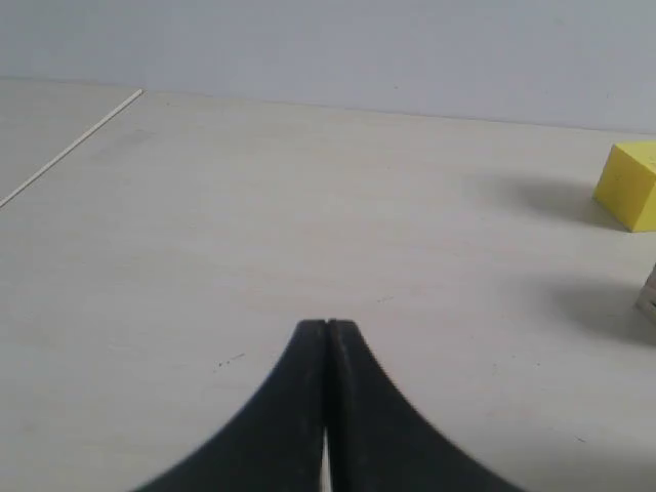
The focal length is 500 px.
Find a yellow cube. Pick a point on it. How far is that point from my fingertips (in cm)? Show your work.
Where the fingertips would meet: pixel (333, 357), depth ≈ 12.0 cm
Yellow cube: pixel (631, 183), depth ≈ 45.6 cm
Ahead = object depth − fingertip depth = 45.6 − 12.0 = 33.6 cm
Right of the fingertips ≈ 27.2 cm
Down from the fingertips ≈ -6.7 cm
Straight-line distance = √(ahead² + right² + down²) = √(33.6² + 27.2² + (-6.7)²) = 43.7 cm
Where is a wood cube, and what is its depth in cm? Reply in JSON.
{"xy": [648, 292], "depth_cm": 37.3}
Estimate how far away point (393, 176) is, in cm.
53.2
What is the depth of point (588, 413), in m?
0.306
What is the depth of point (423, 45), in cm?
61.2
